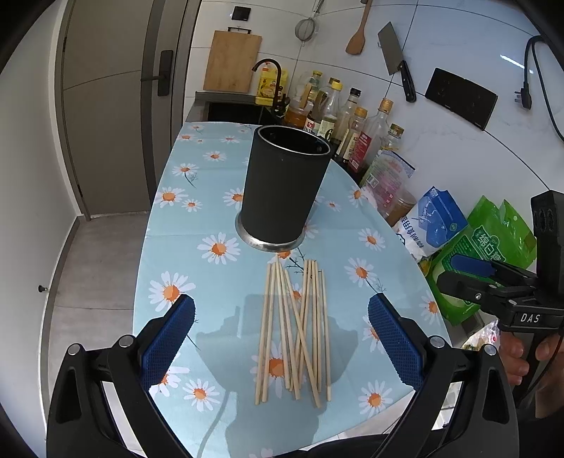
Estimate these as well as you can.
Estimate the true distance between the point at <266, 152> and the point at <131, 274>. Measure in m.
1.302 m.
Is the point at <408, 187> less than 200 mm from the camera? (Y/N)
N.
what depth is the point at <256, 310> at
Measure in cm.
25.9 cm.
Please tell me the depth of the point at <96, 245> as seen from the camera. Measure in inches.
44.5 in.
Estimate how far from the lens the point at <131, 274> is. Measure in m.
1.098 m.
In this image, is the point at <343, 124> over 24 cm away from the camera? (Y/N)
Y.
